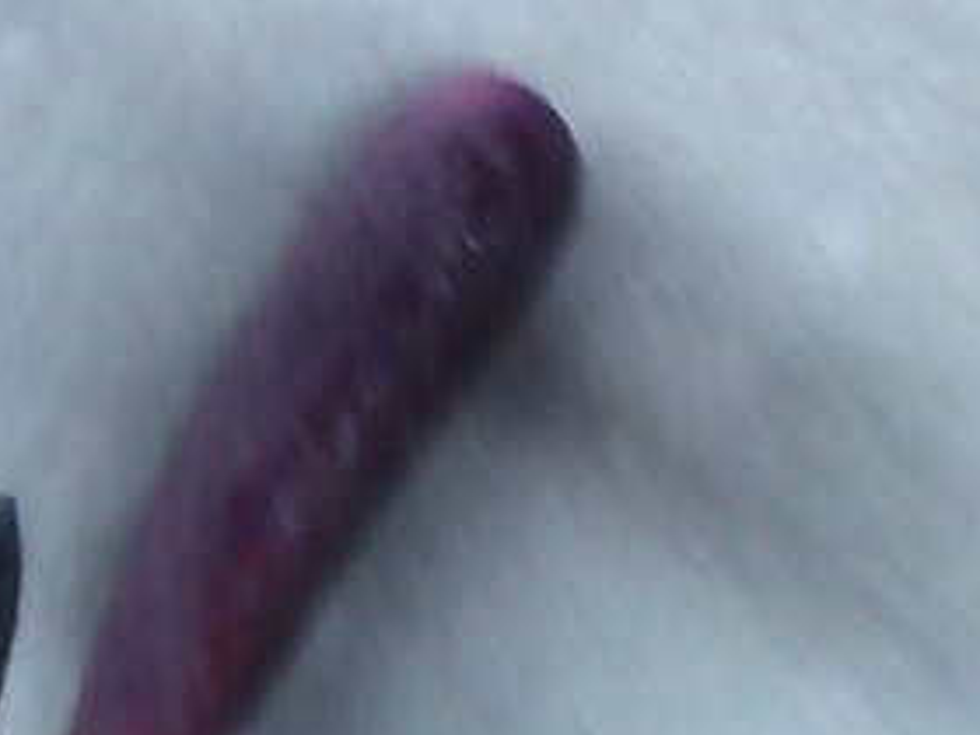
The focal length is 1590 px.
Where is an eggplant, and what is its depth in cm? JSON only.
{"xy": [425, 250], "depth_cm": 28.1}
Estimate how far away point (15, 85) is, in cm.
35.8
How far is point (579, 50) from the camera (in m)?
0.323
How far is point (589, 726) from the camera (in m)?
0.279
